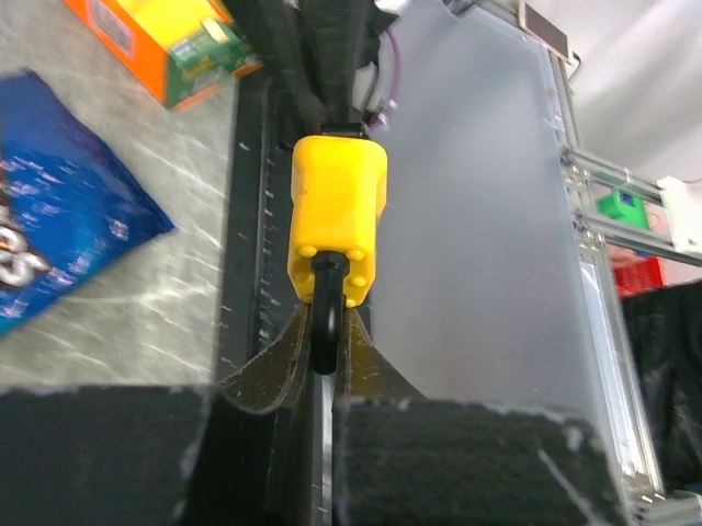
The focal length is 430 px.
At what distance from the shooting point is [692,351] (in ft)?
2.455

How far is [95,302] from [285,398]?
32.3 centimetres

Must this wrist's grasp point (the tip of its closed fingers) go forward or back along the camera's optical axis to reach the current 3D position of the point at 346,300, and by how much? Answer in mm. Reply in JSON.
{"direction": "back", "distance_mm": 19}

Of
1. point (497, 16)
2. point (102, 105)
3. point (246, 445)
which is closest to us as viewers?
point (246, 445)

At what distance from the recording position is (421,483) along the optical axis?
3.1 centimetres

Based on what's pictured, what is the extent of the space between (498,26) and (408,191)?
1.450ft

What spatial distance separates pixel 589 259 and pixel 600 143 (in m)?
0.726

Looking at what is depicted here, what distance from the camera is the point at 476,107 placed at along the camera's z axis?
64.7 centimetres

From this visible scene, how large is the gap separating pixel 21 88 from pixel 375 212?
359 millimetres

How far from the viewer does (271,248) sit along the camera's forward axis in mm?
419

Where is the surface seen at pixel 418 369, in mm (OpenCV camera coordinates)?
(73, 111, 458)

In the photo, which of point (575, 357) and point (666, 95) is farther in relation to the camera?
point (666, 95)

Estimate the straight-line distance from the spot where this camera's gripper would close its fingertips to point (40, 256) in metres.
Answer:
0.263

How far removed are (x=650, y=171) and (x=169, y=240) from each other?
4.934 ft

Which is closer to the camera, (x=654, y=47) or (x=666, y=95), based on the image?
(x=654, y=47)

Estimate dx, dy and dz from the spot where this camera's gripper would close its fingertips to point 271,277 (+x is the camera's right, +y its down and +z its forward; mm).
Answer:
(-69, -6, 262)

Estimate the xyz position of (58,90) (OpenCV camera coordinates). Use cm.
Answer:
(-25.2, -15.2, 36.7)

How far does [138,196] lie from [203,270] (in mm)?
82

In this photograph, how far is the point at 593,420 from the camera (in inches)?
22.49

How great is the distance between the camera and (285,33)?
0.386 ft

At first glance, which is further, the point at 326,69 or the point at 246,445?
the point at 326,69

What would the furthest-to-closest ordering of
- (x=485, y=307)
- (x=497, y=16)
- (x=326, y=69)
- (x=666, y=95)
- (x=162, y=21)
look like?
1. (x=666, y=95)
2. (x=497, y=16)
3. (x=485, y=307)
4. (x=162, y=21)
5. (x=326, y=69)

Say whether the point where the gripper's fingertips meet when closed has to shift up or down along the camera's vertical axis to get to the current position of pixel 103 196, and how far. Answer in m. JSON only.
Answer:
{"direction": "up", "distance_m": 0.070}

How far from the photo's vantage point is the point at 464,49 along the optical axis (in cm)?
67.7

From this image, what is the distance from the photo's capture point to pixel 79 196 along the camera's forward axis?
318 millimetres

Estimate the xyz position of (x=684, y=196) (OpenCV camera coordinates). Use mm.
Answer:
(620, -128, 785)

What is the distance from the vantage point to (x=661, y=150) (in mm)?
1250
